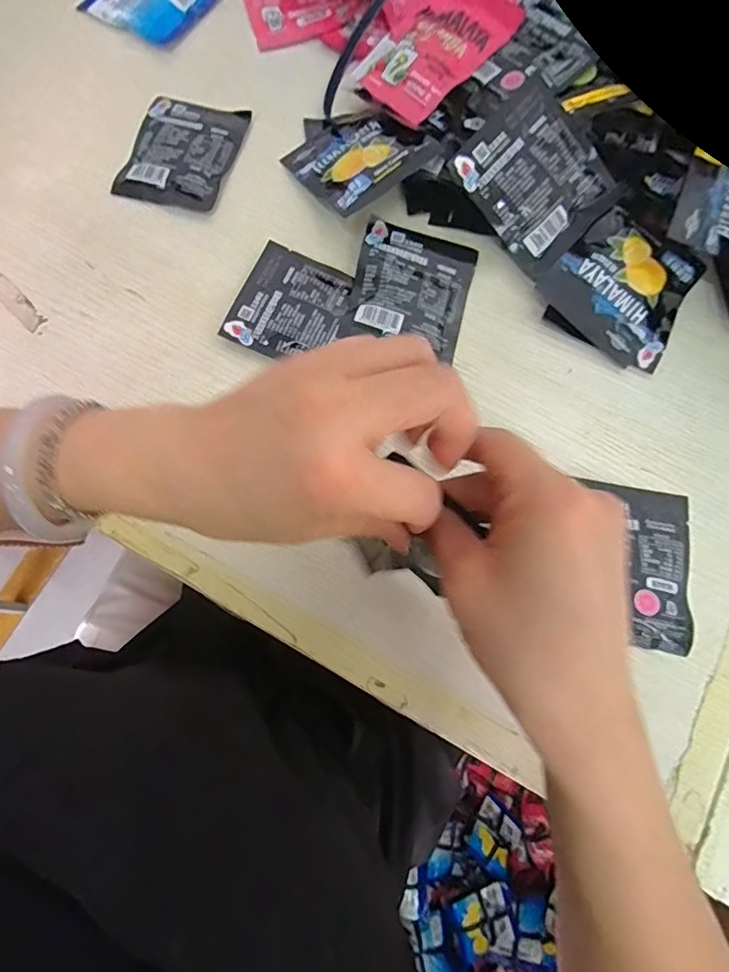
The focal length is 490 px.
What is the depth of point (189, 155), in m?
0.40
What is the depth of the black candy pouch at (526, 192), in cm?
35.8
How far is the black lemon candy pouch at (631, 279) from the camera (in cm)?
36.3
